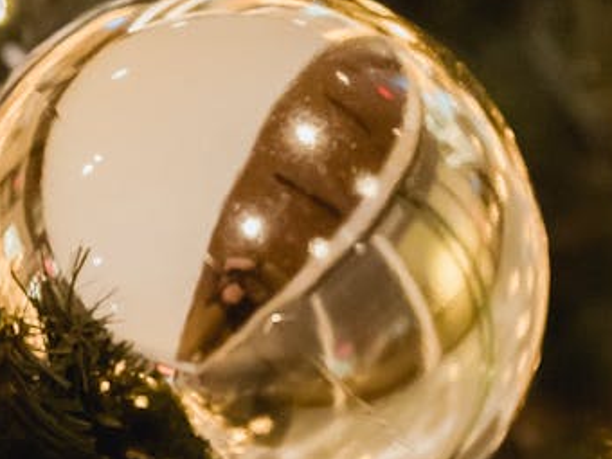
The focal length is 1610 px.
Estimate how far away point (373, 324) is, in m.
0.198
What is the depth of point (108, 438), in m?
0.205
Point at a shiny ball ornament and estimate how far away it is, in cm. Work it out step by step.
Location: (270, 245)
Edges: (42, 49), (501, 438)
Apparent span = sqrt((501 - 42)^2 + (438 - 49)^2) = 602 px
True span: about 7.5 cm
Depth = focal length * true span / apparent span = 1610 * 7.5 / 602 = 20.1 cm
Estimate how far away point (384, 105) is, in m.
0.200
